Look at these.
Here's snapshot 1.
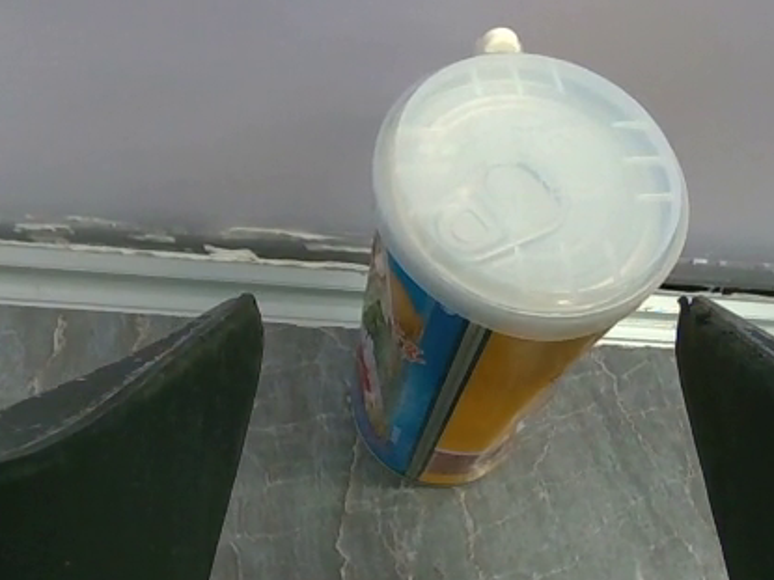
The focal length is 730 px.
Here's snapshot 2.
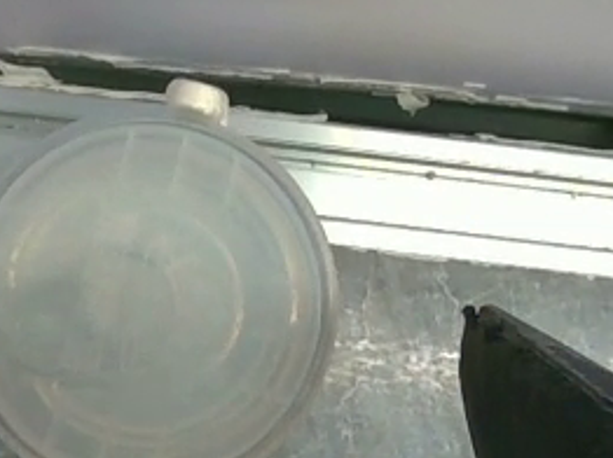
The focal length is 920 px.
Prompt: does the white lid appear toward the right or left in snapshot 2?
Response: left

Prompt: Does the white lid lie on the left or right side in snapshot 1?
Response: right

